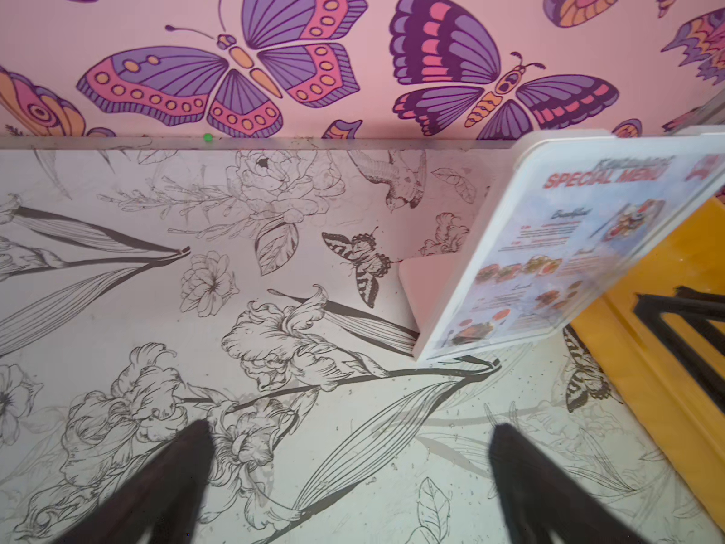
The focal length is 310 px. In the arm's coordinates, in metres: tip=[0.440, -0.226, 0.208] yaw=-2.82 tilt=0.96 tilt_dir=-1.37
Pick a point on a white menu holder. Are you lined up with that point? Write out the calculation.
White menu holder: pixel (598, 193)
Spot straight below the gripper: (314, 439)
Offset right in the picture ≈ 0.147 m
Offset up in the picture ≈ 0.118 m
Picture right, in the arm's axes = (cos(yaw), sin(yaw)) = (cos(-2.82), sin(-2.82)) = (-0.949, -0.316)
Picture up, in the arm's axes = (-sin(yaw), cos(yaw)) = (0.316, -0.949)
Move = offset right · picture right + offset up · picture up = 0.147 · (-0.949, -0.316) + 0.118 · (0.316, -0.949) = (-0.102, -0.158) m
New position = tip + move = (0.440, -0.226) + (-0.102, -0.158) = (0.338, -0.384) m
Length of the move = √((-0.102)² + (-0.158)²) = 0.188 m
Lined up (within 0.02 m)? 0.188 ≥ 0.02, so no
